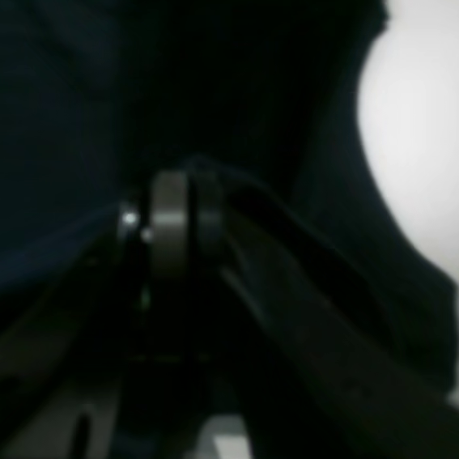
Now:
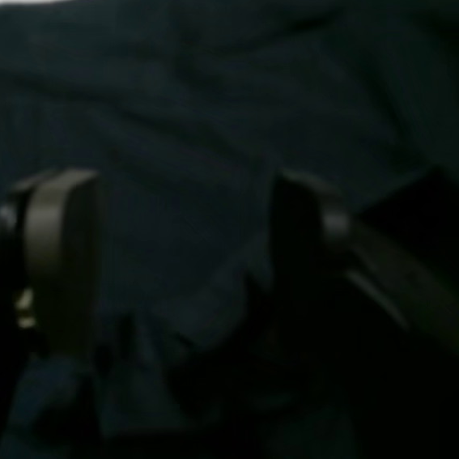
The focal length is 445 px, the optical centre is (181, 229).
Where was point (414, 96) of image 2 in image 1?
out of view
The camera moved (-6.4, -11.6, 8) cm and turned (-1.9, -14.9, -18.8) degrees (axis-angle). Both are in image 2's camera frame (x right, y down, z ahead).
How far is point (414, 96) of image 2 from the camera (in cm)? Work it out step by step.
Match in image 1: out of view, so can't triangulate
Depth: about 21.4 cm
